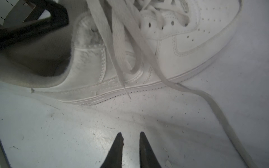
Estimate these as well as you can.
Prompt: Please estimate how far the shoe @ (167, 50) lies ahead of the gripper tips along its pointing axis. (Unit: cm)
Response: 4.3 centimetres

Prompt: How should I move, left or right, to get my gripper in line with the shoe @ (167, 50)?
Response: right

